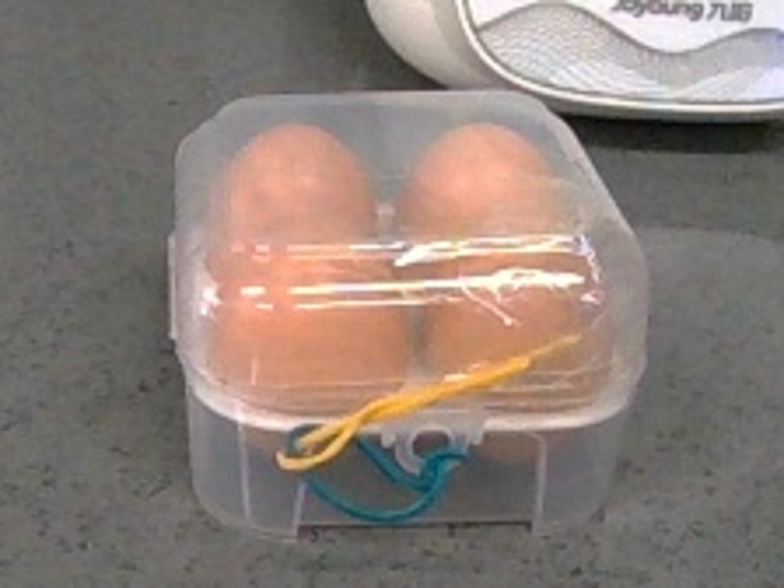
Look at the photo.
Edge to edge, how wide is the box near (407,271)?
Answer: 9.9 centimeters
